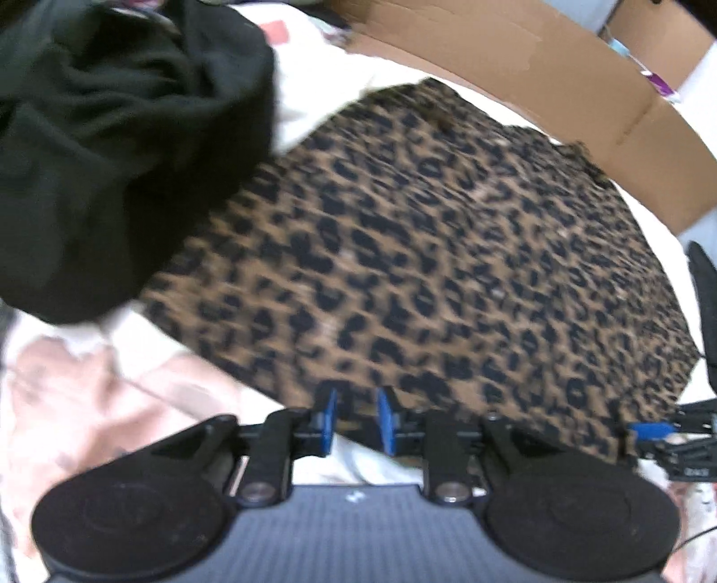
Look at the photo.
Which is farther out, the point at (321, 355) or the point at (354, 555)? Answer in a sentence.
The point at (321, 355) lies farther out.
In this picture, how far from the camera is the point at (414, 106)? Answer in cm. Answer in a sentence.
The depth is 26.4 cm.
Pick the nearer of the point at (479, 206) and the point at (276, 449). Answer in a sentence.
The point at (276, 449) is nearer the lens.
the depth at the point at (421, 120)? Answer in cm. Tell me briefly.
25.9 cm or so.
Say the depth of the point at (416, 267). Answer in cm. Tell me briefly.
Maybe 21.6 cm.
